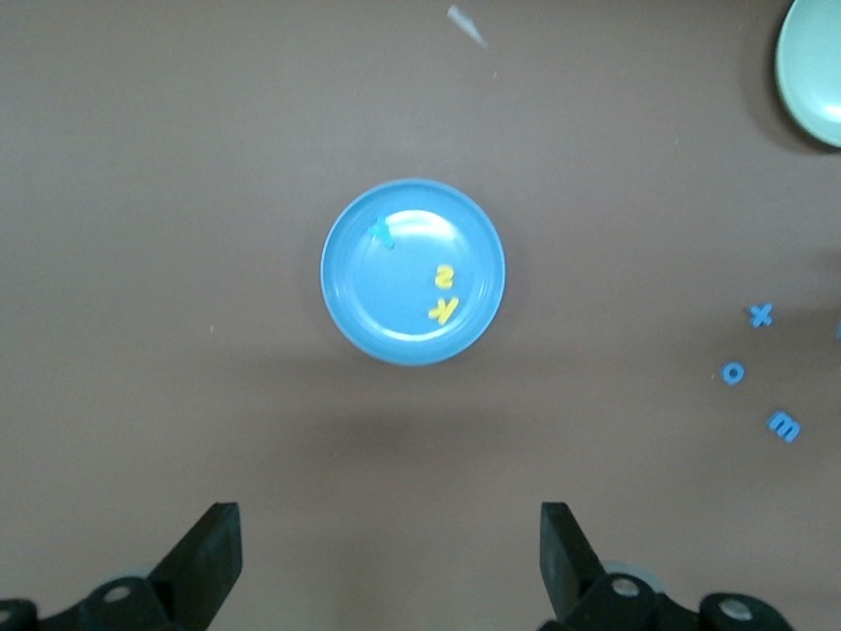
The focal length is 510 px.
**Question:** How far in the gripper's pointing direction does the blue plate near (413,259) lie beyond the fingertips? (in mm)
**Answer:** 407 mm more.

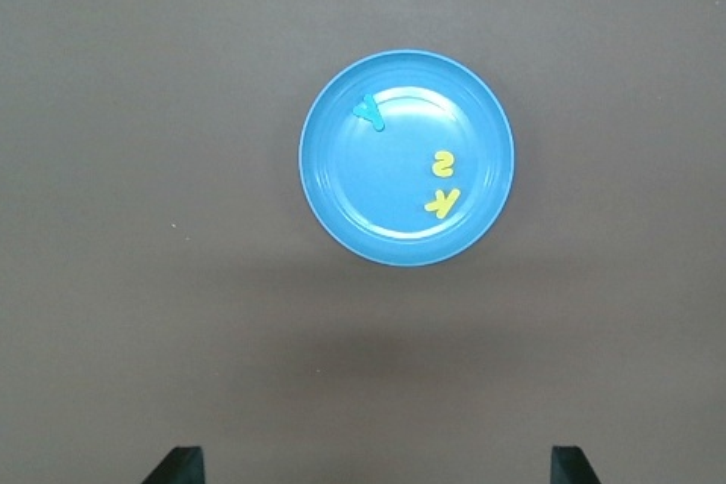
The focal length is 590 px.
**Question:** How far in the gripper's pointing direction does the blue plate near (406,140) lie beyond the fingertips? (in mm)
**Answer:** 401 mm more.

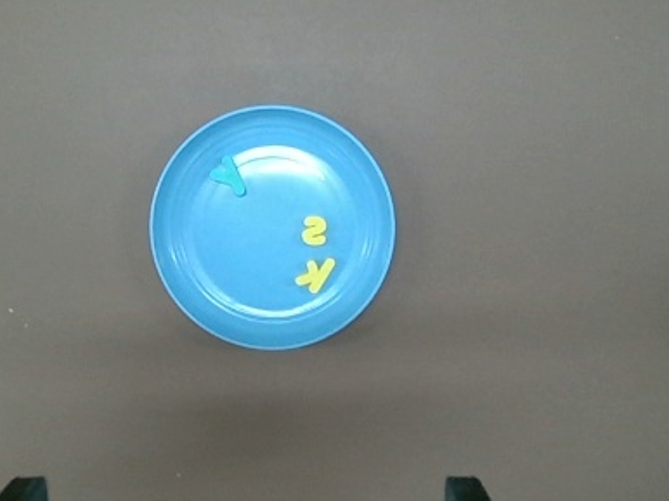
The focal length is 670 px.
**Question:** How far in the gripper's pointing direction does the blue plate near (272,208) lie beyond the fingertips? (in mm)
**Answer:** 399 mm more.

